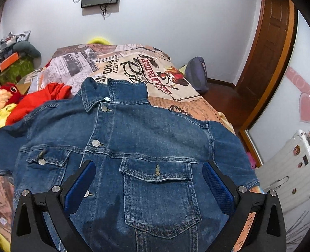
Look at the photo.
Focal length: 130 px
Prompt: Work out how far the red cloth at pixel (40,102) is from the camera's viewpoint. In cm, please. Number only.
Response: 28.1

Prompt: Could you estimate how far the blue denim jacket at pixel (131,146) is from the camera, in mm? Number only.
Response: 241

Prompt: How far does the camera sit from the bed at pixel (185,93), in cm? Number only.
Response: 48.0

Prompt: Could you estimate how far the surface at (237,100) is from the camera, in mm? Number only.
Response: 1584

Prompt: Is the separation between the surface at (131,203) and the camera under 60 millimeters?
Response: Nope

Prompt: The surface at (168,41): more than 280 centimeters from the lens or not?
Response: Nope

